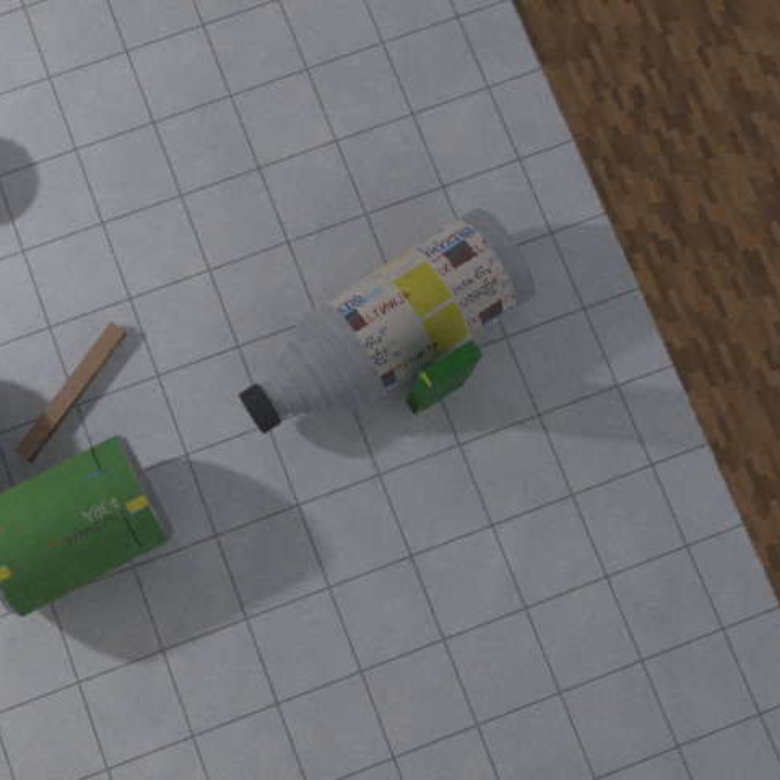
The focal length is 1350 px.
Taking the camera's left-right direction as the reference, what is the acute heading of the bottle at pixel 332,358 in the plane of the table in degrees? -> 34 degrees
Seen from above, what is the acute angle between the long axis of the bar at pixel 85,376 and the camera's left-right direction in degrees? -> 56 degrees
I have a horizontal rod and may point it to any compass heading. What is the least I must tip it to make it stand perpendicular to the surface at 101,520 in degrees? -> 71 degrees
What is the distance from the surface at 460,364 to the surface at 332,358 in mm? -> 79 mm
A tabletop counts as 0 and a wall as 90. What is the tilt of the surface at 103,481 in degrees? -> 13 degrees
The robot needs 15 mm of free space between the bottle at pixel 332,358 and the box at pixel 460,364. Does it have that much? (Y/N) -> N
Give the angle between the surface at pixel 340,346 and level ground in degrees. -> 1 degree
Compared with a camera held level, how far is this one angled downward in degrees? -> 77 degrees
